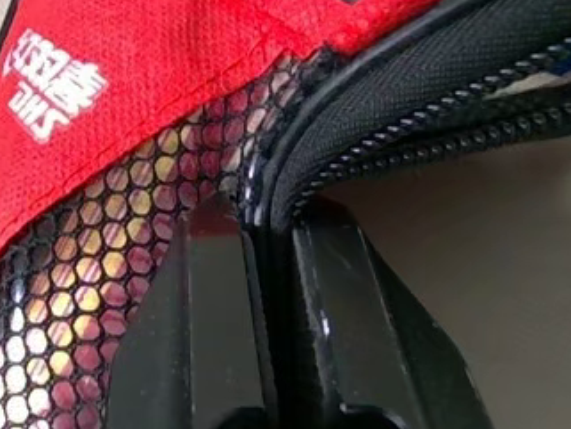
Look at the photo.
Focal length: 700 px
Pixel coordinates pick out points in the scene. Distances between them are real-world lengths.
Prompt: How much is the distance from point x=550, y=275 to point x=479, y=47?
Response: 47 mm

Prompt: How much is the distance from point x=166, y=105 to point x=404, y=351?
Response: 50 mm

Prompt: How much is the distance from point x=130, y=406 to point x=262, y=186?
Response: 34 mm

